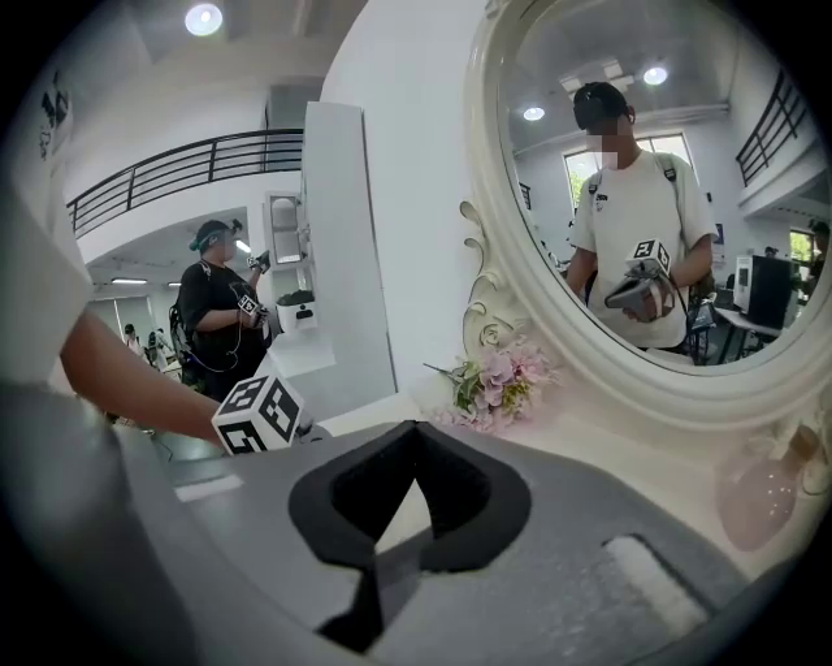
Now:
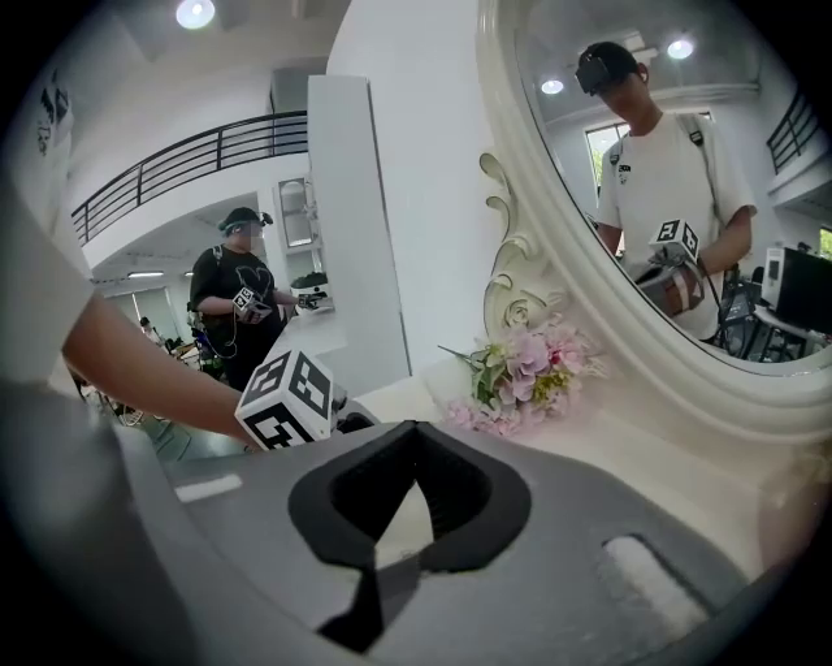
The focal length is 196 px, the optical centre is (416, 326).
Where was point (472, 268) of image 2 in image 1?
[453, 295]
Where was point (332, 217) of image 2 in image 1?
[324, 242]
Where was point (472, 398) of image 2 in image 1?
[453, 405]
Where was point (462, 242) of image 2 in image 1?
[444, 272]
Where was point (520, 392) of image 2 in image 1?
[491, 398]
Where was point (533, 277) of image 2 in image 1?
[502, 306]
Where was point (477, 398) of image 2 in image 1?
[457, 405]
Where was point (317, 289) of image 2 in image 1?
[303, 307]
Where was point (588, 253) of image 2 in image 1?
[545, 287]
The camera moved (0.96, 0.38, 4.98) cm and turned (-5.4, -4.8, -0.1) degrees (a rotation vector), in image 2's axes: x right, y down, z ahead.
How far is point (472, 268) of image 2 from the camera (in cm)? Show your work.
Same point in image 1: (453, 295)
Lens distortion: small
Corrected for the turn = (453, 295) rotated by (5.4, 4.8, 0.1) degrees = (471, 275)
Disparity in y = 275 − 268 = 7 px, too small to triangulate
Depth by eye ≈ 36.1 cm
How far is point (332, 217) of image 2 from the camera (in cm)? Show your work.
Same point in image 1: (324, 242)
Lens distortion: too large to triangulate
Depth by eye ≈ 62.4 cm
